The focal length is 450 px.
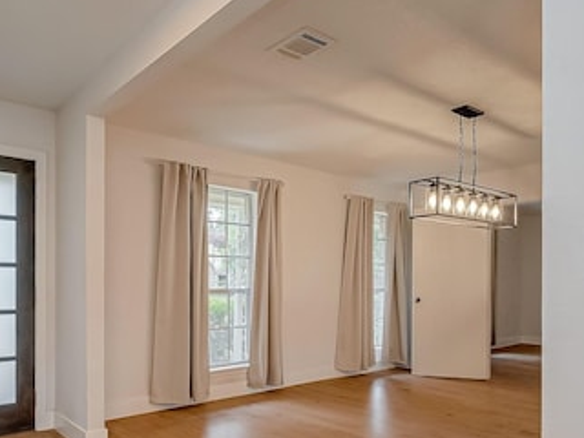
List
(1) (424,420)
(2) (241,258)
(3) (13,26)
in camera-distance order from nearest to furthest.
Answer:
(3) (13,26), (1) (424,420), (2) (241,258)

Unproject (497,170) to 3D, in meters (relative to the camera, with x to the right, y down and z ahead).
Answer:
(2.34, -0.50, 5.81)

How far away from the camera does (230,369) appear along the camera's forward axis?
4400 millimetres

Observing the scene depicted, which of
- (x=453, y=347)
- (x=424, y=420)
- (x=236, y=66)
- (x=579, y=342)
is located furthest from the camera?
(x=453, y=347)

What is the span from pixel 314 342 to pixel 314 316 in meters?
0.30

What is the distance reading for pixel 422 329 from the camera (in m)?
5.95

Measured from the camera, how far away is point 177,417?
142 inches

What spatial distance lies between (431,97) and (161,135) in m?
2.24

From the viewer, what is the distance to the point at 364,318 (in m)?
5.74

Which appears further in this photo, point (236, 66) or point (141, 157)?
point (141, 157)

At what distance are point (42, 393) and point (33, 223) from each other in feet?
4.30

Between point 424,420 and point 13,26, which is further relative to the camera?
point 424,420

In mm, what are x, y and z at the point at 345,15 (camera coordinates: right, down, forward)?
(234, -968, 2427)

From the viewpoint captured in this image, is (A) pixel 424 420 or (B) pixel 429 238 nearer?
(A) pixel 424 420

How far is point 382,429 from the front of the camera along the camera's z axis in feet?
11.6

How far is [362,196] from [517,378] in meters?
2.90

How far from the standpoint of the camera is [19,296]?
311 cm

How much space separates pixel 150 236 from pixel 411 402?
2.98 m

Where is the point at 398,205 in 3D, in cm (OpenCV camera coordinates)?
(140, -13, 654)

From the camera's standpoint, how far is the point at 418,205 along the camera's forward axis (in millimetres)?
4243

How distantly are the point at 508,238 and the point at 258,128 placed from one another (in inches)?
245

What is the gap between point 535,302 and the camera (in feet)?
28.5

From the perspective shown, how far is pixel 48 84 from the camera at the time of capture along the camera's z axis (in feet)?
9.87
